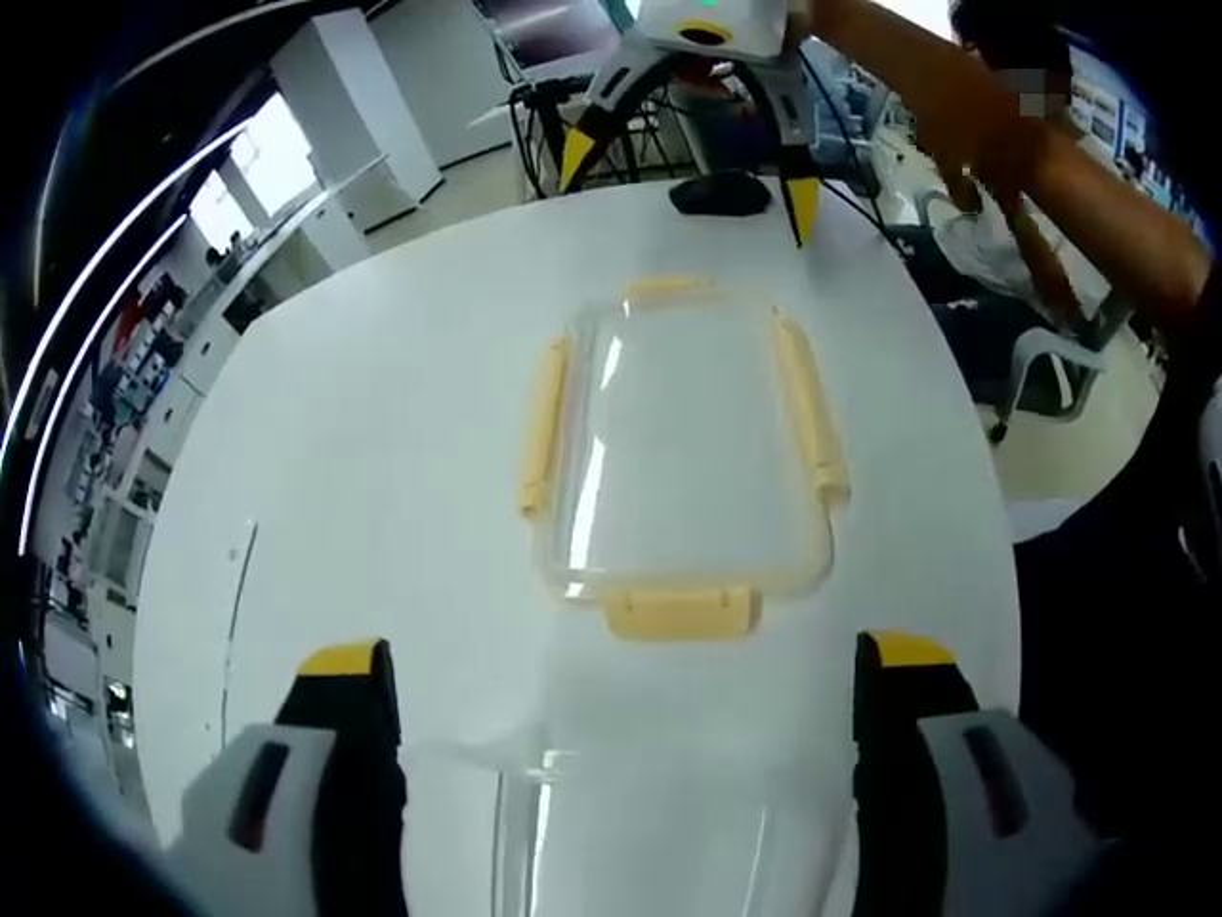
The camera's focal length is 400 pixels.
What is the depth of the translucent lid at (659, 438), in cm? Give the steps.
True size ≈ 13.4 cm
Edge pixels: (555, 443), (800, 433)
Size in pixels = sqrt((800 - 555)^2 + (443 - 433)^2) = 245 px
Depth = focal length * true size / size in pixels = 400 * 13.4 / 245 = 21.9 cm
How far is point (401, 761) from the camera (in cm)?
14.8
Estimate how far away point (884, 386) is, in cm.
20.1
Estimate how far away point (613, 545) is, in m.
0.190
